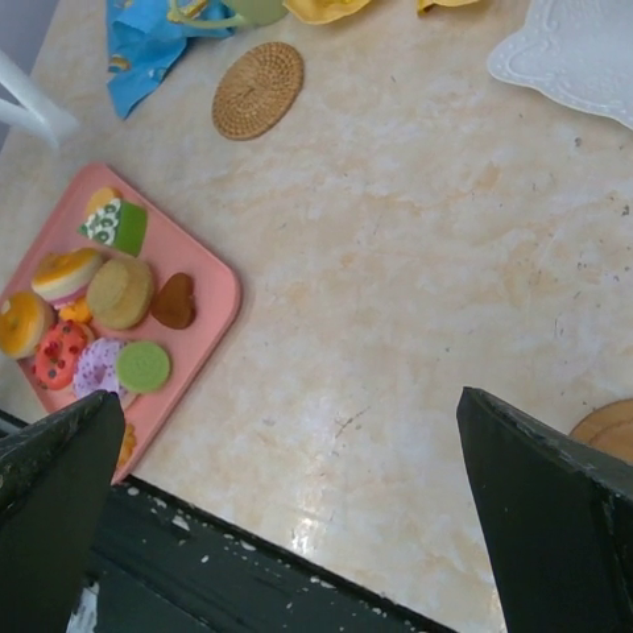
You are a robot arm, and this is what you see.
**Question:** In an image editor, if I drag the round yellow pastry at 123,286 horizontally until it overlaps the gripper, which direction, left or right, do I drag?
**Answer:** right

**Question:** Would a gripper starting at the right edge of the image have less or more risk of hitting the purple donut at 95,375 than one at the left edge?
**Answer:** less

